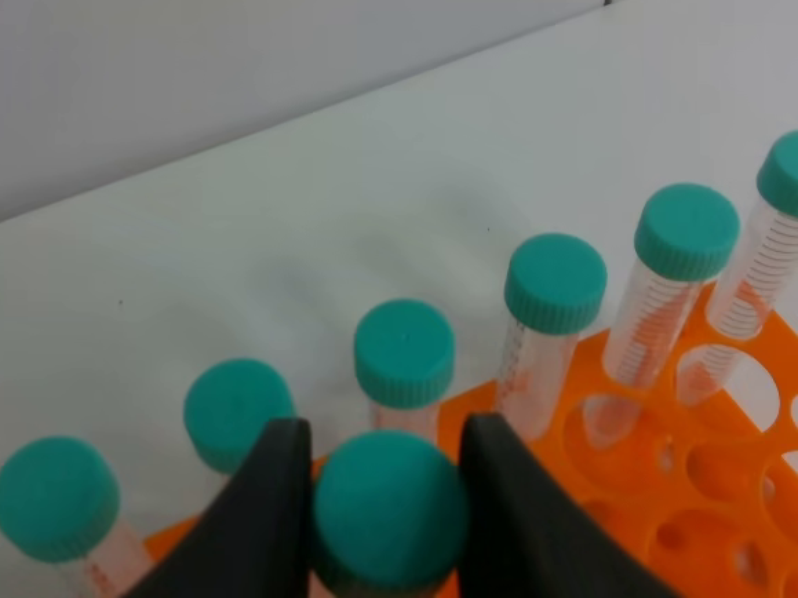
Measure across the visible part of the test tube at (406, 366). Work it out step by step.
Real span ≈ 2.1 cm
Endpoints: (354, 353), (451, 378)
Span in pixels = √((451 - 354)² + (378 - 353)²) = 100 px
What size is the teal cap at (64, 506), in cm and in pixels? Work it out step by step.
Real span ≈ 2.3 cm
Endpoints: (13, 455), (98, 541)
Span in pixels = √((98 - 13)² + (541 - 455)²) = 121 px
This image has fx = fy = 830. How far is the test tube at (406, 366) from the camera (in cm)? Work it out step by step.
Depth = focal length × real span / span in pixels = 830 × 2.1 / 100 = 17.4 cm
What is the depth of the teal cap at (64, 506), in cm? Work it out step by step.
Depth = focal length × real span / span in pixels = 830 × 2.3 / 121 = 15.8 cm
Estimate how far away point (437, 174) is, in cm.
36.8
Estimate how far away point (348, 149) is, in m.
0.379
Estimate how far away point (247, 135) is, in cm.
38.6
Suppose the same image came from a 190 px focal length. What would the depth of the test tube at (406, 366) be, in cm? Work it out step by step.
Depth = focal length × real span / span in pixels = 190 × 2.1 / 100 = 4.0 cm
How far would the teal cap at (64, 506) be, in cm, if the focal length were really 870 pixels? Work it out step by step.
Depth = focal length × real span / span in pixels = 870 × 2.3 / 121 = 16.5 cm
